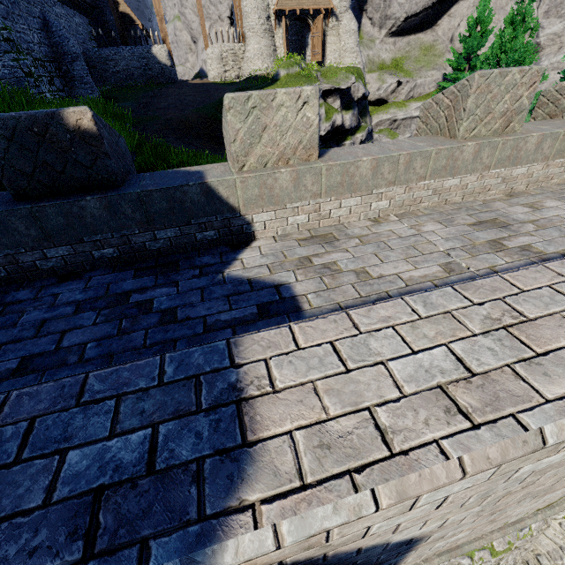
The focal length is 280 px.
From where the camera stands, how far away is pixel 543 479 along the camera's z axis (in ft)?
5.58

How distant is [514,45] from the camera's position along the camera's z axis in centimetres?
1202

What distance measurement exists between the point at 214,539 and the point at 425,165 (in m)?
5.46

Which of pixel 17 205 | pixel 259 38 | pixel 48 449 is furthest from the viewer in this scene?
pixel 259 38

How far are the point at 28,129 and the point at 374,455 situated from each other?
4845 millimetres

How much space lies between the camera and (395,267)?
12.7 feet

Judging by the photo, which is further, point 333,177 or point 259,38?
point 259,38

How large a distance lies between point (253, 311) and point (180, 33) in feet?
281

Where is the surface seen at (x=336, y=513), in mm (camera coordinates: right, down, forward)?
(192, 818, 1001)

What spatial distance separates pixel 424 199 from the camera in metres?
5.20

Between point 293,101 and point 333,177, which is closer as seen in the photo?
point 293,101

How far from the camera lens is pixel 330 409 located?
128 centimetres

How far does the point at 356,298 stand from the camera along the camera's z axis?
3.38 meters

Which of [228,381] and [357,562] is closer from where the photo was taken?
[228,381]

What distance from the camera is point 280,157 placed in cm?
437

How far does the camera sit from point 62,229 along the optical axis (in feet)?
12.8

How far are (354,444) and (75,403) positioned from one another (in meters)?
1.33

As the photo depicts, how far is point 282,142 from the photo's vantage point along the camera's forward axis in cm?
425

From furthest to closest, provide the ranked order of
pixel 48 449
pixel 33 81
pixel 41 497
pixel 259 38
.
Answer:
1. pixel 259 38
2. pixel 33 81
3. pixel 48 449
4. pixel 41 497

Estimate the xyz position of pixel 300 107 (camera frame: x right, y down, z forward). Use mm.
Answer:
(259, -2508, 4043)

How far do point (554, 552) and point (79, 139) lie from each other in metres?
17.9

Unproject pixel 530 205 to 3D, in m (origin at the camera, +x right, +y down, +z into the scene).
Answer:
(4.54, -1.42, 5.18)

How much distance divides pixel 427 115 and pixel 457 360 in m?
5.84
